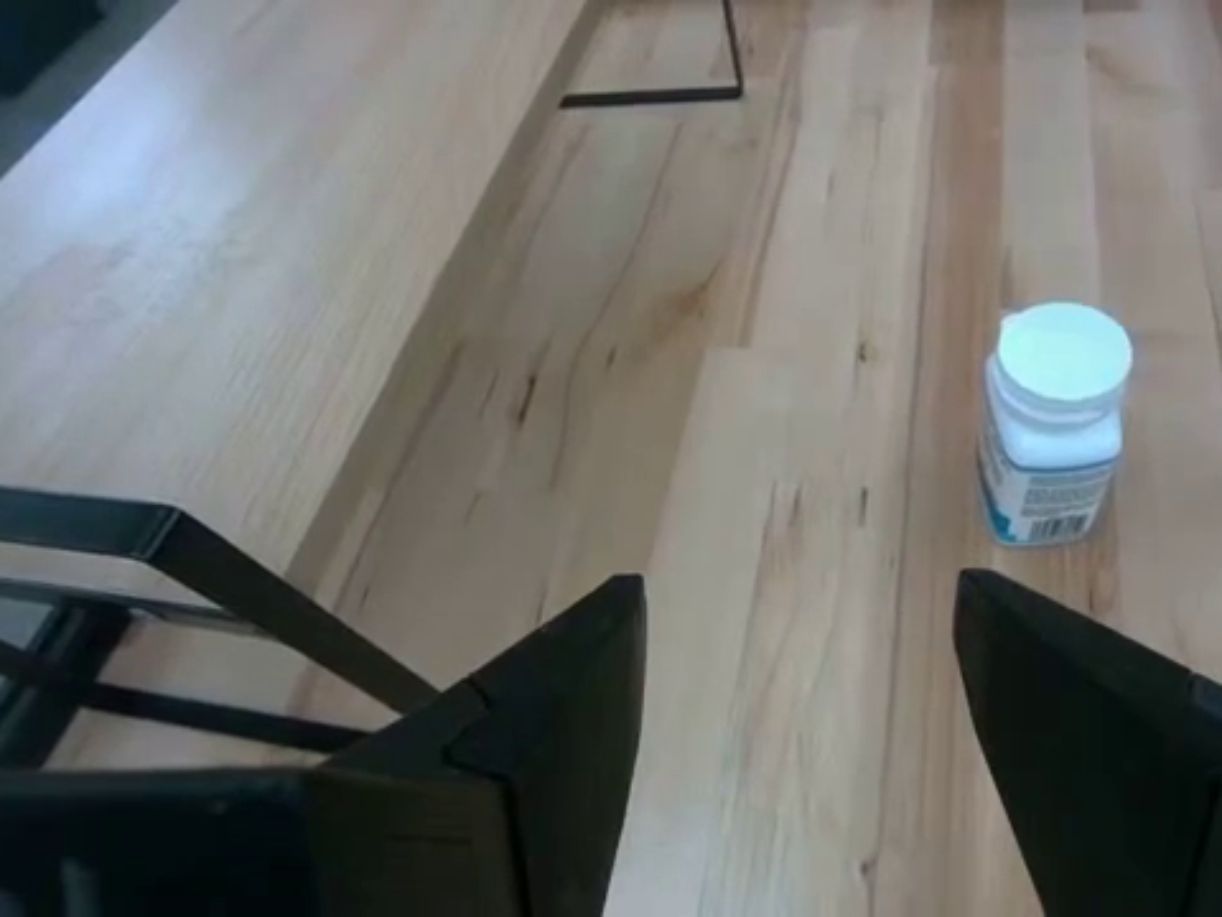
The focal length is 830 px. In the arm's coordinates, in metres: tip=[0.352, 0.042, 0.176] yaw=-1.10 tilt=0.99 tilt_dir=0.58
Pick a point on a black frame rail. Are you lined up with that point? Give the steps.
Black frame rail: pixel (100, 526)
Where the gripper would land if lowered straight down: (851, 874)
Error right in the image ~ -0.125 m
Error up in the image ~ 0.030 m
Image right, in the arm's axes = (cos(yaw), sin(yaw)) = (cos(-1.10), sin(-1.10)) = (0.454, -0.891)
Image up, in the arm's axes = (-sin(yaw), cos(yaw)) = (0.891, 0.454)
Move = error right * image right + error up * image up = -0.125 * (0.454, -0.891) + 0.030 * (0.891, 0.454) = (-0.030, 0.125) m
Goal = tip + move = (0.352, 0.042) + (-0.030, 0.125) = (0.322, 0.167) m
Length of the move = sqrt((-0.030)**2 + 0.125**2) = 0.129 m
Lined up (within 0.02 m)? 0.129 >= 0.02, so no
